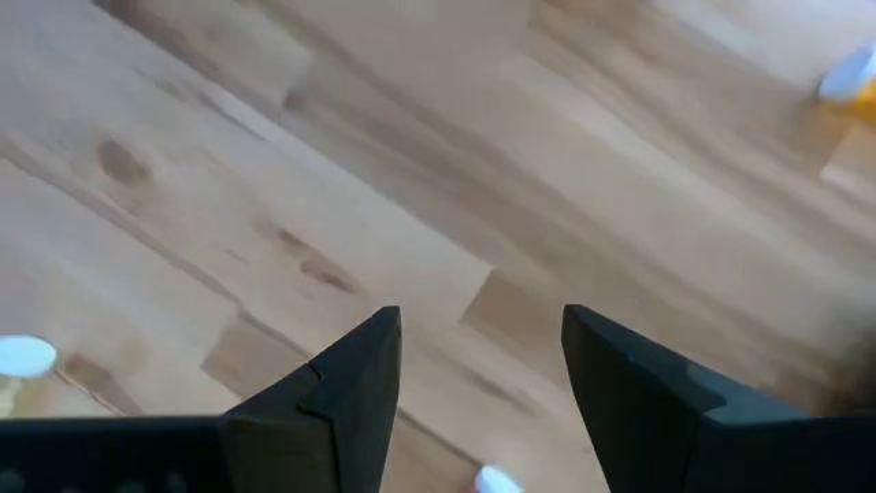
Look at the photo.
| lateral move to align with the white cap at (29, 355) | 236 mm left. |
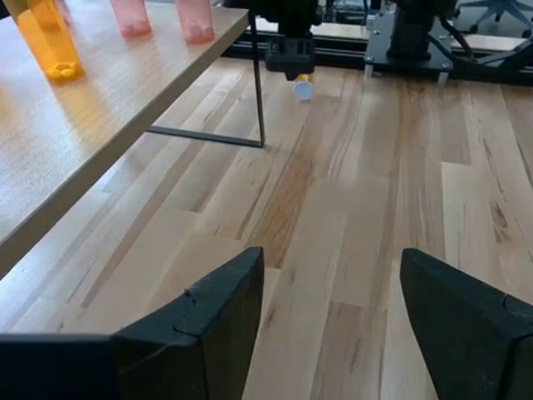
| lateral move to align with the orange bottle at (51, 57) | 165 mm left. |
